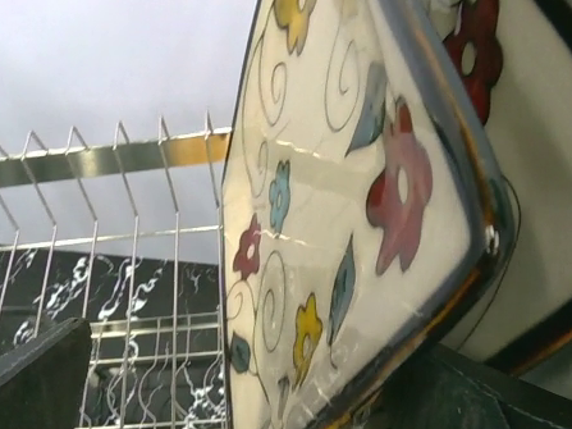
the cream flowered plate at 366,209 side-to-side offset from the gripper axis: right: 1.4 inches
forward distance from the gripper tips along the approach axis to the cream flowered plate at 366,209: 0.6 inches
